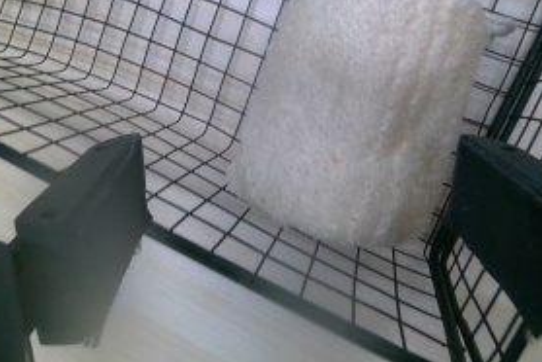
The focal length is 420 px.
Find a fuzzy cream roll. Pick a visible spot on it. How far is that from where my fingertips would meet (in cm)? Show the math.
Where the fingertips would meet: pixel (293, 156), depth ≈ 11.2 cm
Fuzzy cream roll: pixel (340, 166), depth ≈ 11.2 cm
Ahead = object depth - fingertip depth = 11.2 - 11.2 = 0.0 cm
Right of the fingertips ≈ 1.3 cm
Down from the fingertips ≈ 0.3 cm
Straight-line distance = sqrt(ahead^2 + right^2 + down^2) = sqrt(0.0^2 + 1.3^2 + 0.3^2) = 1.3 cm
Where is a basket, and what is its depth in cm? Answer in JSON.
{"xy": [65, 22], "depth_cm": 21.1}
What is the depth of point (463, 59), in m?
0.114
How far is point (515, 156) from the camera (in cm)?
8.3
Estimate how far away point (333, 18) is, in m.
0.115
